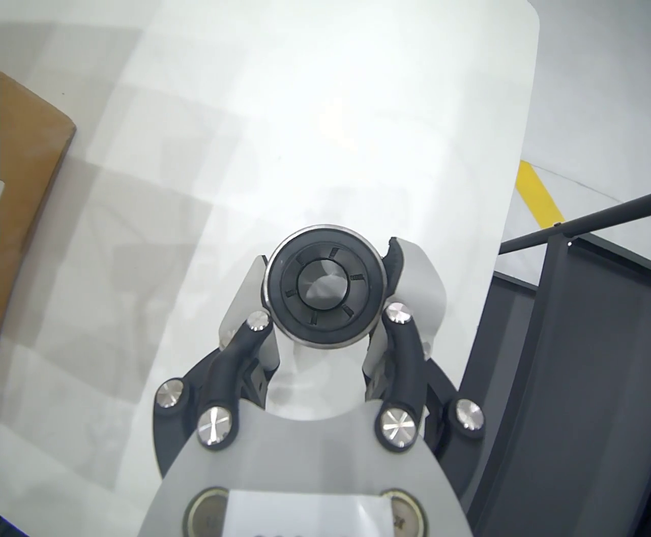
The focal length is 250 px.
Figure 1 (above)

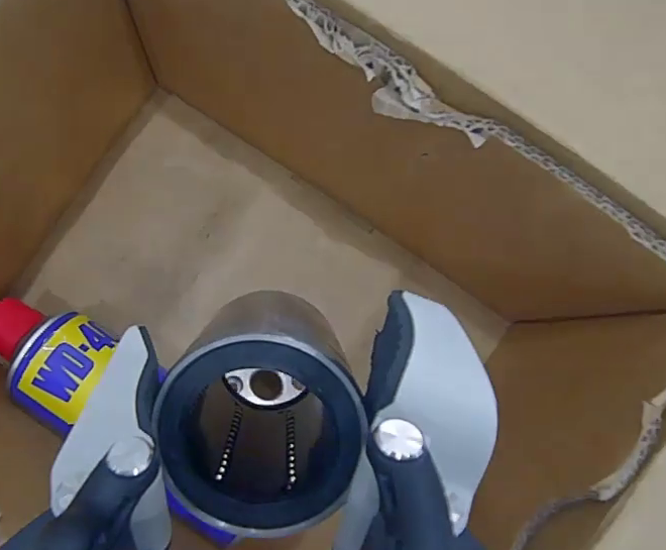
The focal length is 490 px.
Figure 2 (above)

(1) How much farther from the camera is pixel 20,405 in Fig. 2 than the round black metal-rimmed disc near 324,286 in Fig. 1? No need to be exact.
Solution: 129 mm
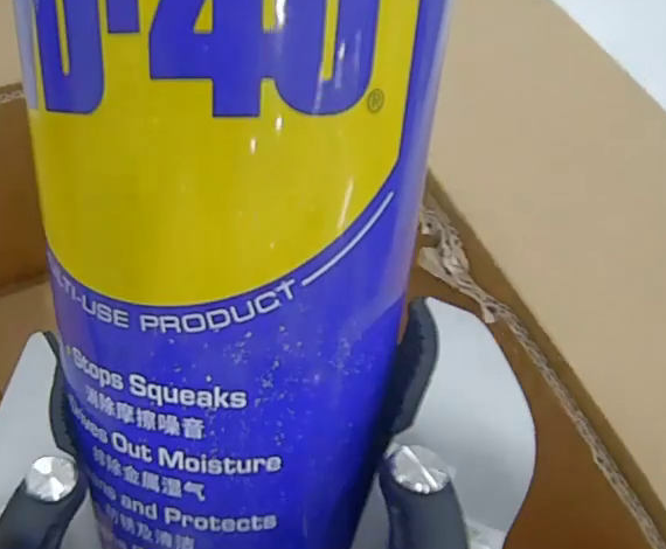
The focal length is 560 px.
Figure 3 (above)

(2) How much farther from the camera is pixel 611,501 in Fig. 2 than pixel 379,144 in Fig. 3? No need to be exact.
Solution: 105 mm
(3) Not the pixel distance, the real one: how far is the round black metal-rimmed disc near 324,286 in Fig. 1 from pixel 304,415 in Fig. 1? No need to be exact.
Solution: 106 mm
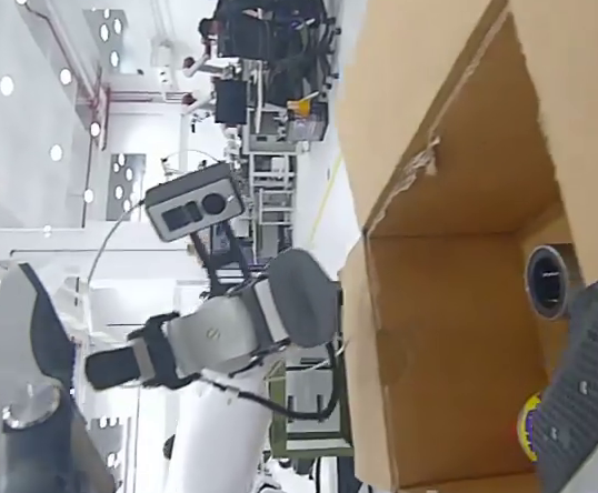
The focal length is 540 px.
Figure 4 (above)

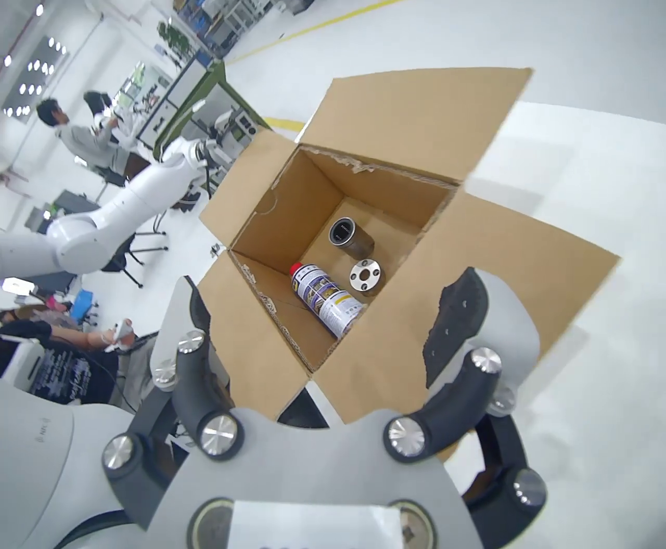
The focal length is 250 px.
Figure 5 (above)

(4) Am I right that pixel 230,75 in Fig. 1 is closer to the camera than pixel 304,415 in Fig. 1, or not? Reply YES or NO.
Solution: NO
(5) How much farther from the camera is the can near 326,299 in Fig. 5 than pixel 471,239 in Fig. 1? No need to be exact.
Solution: 226 mm
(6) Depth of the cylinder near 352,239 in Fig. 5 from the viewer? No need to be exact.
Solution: 399 mm
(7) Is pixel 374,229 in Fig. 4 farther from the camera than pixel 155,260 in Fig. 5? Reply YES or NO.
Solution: NO
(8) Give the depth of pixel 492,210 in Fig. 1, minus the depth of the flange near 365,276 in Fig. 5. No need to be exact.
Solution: -254 mm
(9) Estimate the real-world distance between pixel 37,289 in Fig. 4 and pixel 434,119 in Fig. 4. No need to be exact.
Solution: 270 mm
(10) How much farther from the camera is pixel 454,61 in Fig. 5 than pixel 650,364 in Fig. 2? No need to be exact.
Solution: 1223 mm
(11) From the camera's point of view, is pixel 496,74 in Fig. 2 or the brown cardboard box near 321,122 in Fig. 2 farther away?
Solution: The brown cardboard box near 321,122 in Fig. 2
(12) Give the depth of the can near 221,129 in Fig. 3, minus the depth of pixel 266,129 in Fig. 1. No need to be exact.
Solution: -114 mm
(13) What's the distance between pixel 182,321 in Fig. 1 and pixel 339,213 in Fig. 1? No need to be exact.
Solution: 134 mm
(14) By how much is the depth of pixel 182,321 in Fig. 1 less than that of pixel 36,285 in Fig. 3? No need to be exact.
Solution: 182 mm
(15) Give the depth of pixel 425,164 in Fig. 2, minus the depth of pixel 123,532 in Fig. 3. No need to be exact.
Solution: 142 mm
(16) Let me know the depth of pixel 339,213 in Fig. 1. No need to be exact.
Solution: 172 mm
